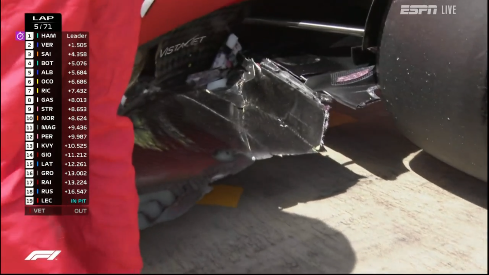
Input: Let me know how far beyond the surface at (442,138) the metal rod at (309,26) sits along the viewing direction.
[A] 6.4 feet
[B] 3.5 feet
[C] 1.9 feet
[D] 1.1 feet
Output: [D]
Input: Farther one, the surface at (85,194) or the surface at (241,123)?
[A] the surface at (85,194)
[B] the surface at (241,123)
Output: [B]
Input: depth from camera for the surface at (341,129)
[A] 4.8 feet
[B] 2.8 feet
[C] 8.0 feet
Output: [C]
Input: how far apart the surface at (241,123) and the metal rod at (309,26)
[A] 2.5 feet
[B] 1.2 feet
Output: [B]
